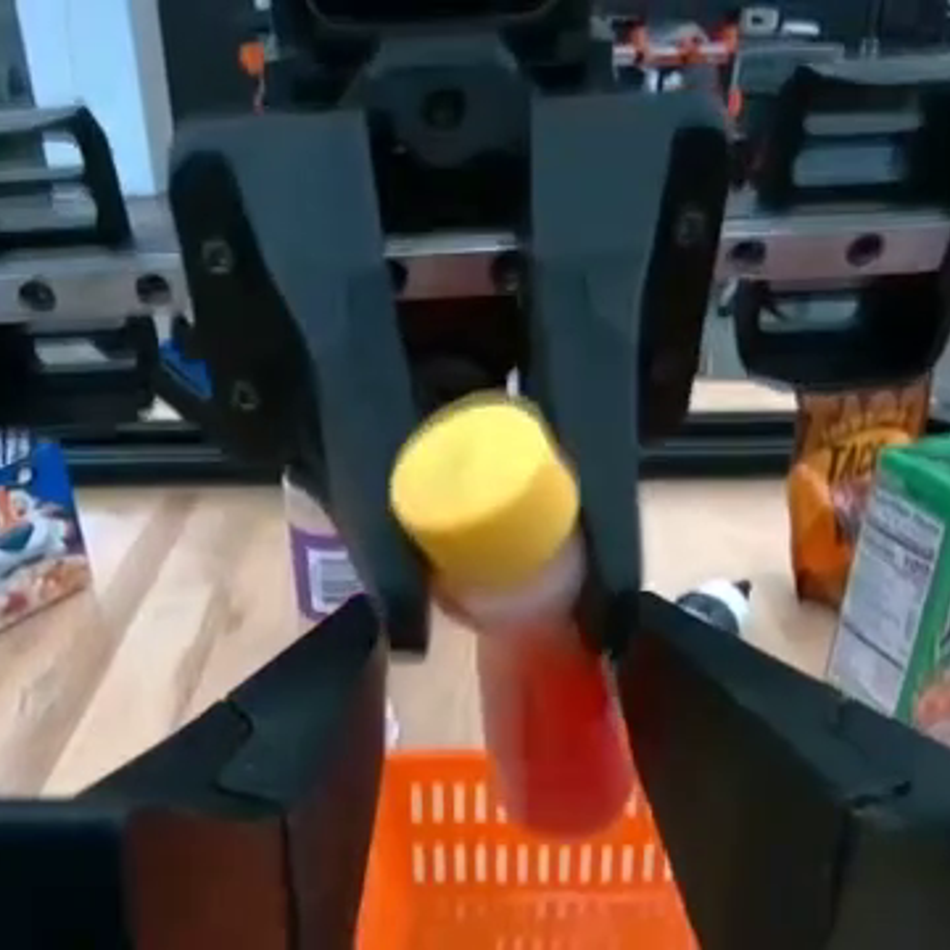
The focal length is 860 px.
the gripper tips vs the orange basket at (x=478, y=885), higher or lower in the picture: higher
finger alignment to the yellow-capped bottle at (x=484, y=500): 0 centimeters left / 2 centimeters up
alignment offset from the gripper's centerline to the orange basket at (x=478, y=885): 1 centimeter right / 18 centimeters down
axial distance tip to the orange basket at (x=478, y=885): 13 centimeters
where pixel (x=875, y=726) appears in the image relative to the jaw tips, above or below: below
